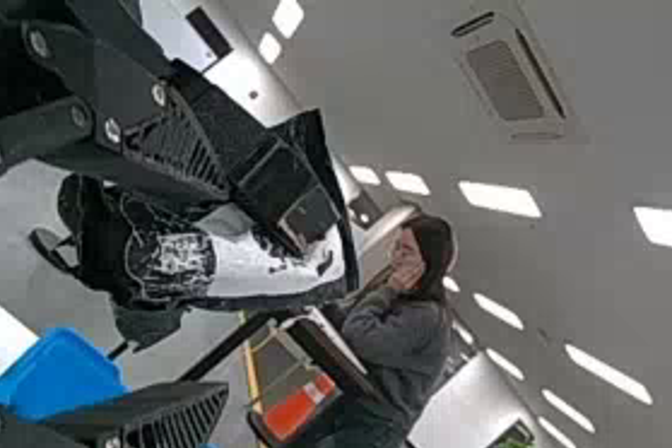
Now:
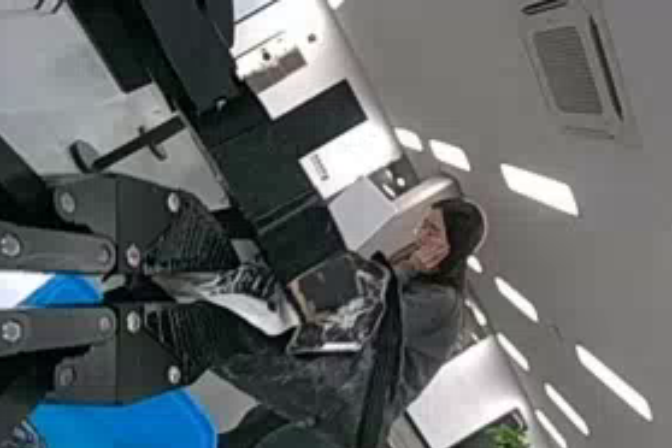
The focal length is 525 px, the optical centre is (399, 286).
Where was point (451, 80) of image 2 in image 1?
[396, 111]
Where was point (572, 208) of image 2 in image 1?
[533, 210]
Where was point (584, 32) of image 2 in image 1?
[512, 44]
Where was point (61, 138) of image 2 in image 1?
[20, 229]
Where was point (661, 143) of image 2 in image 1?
[605, 134]
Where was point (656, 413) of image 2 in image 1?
[655, 395]
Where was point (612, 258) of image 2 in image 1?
[582, 253]
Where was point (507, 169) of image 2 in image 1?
[464, 186]
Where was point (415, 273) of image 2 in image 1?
[395, 295]
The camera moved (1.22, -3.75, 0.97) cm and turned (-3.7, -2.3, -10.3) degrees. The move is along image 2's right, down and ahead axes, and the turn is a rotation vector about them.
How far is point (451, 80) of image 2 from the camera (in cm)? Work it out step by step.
Same point in image 1: (396, 111)
Lens distortion: small
With the camera's turn undone = (396, 111) rotated by (3.7, 2.3, 10.3) degrees = (452, 77)
Shift in y = 77 - 80 = -3 px, too small to triangulate
Estimated depth ~ 486.5 cm
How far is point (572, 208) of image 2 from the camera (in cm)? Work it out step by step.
Same point in image 1: (533, 210)
Lens distortion: small
With the camera's turn undone = (533, 210) rotated by (3.7, 2.3, 10.3) degrees = (572, 202)
Shift in y = 202 - 208 = -6 px, too small to triangulate
Estimated depth ~ 406.2 cm
